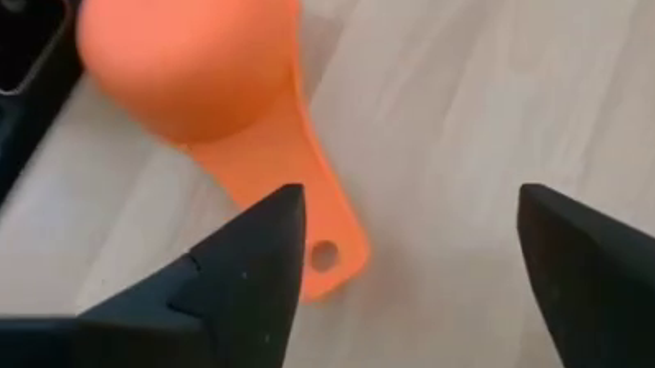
What 3D move, in the hand's own frame, puts the fingertips on the orange cup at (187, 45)?

0.063 meters to the left, then 0.022 meters up, then 0.062 meters forward

